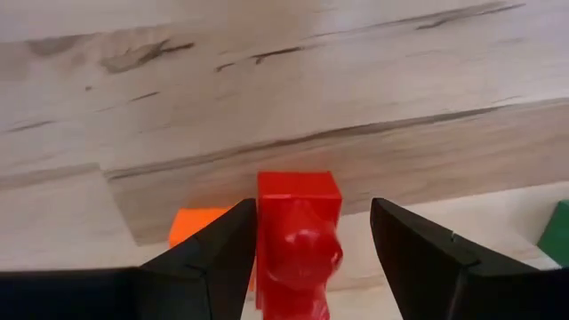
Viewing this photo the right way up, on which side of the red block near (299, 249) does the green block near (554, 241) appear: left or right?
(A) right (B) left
A

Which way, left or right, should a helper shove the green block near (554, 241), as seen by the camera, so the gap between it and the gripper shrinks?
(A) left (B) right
A

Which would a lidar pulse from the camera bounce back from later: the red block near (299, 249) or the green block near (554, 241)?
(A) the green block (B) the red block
A

